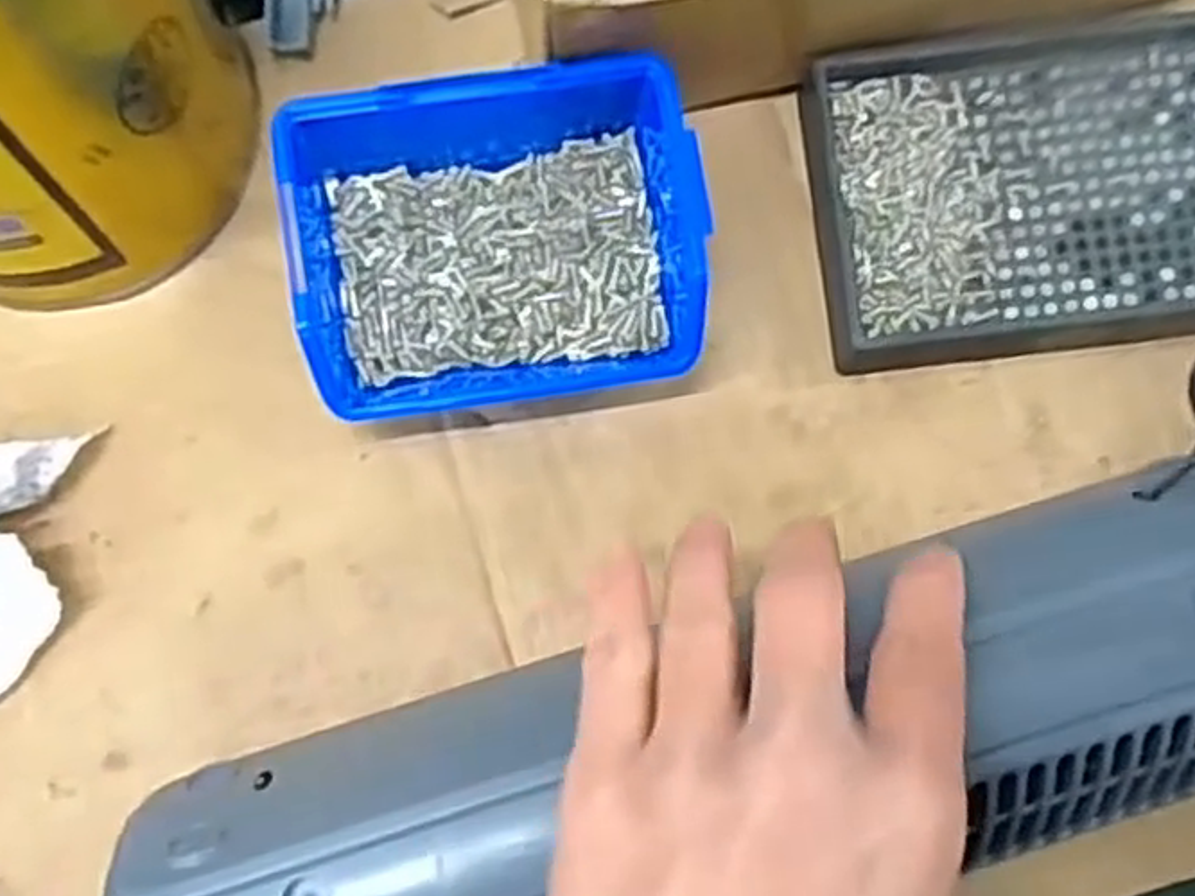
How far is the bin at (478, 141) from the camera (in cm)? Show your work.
Opposite edges: (285, 268), (709, 207)
Actual size ≈ 12.1 cm
Size in the image = √((709 − 285)² + (268 − 207)²) = 428 px
Focal length ≈ 1210 px
Distance from the camera = focal length × actual size ÷ size in the image = 1210 × 12.1 ÷ 428 = 34.2 cm
